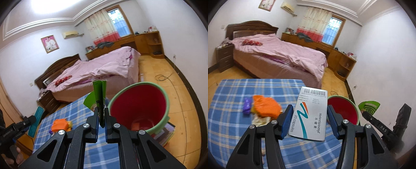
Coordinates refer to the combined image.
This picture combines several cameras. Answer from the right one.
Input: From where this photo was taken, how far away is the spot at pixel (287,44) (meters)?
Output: 1.853 m.
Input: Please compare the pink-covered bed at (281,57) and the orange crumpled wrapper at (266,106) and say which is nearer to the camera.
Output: The orange crumpled wrapper.
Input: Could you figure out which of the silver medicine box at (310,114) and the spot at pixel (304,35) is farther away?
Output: The spot at pixel (304,35).
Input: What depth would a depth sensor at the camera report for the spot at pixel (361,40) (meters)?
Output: 2.041 m.
